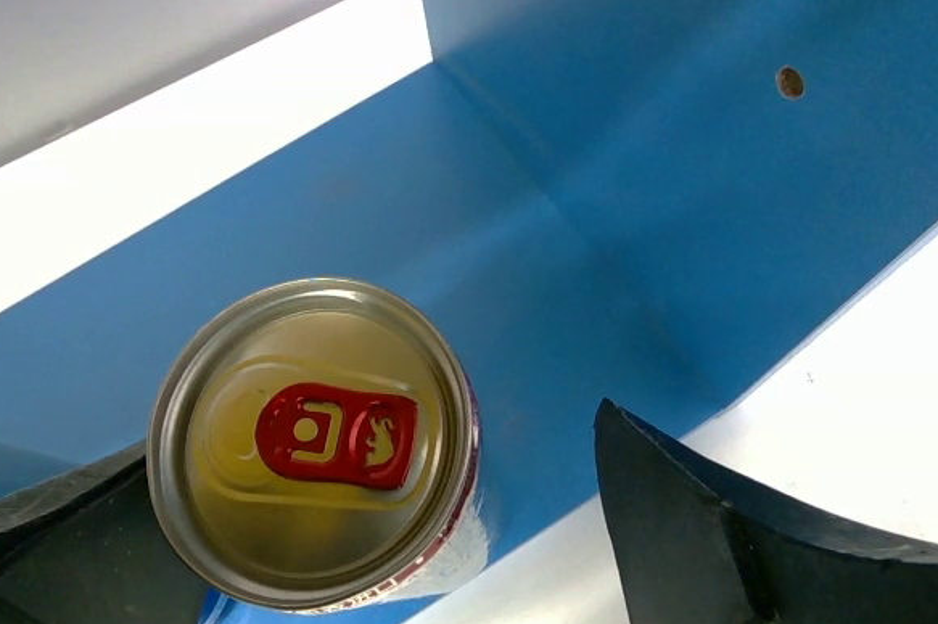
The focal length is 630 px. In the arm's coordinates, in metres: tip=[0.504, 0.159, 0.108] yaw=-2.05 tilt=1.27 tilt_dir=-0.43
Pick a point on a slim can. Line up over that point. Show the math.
Slim can: at (314, 443)
Spot straight below the gripper: (417, 422)
Offset right in the image ≈ -0.004 m
Offset up in the image ≈ -0.018 m
Image right, in the arm's axes = (cos(yaw), sin(yaw)) = (cos(-2.05), sin(-2.05)) = (-0.461, -0.887)
Image up, in the arm's axes = (-sin(yaw), cos(yaw)) = (0.887, -0.461)
Move = offset right × image right + offset up × image up = -0.004 × (-0.461, -0.887) + (-0.018) × (0.887, -0.461) = (-0.014, 0.012) m
New position = tip + move = (0.504, 0.159) + (-0.014, 0.012) = (0.490, 0.171) m
Length of the move = √((-0.014)² + 0.012²) = 0.018 m
Lined up before the move (within 0.02 m)? 0.018 < 0.02, so yes
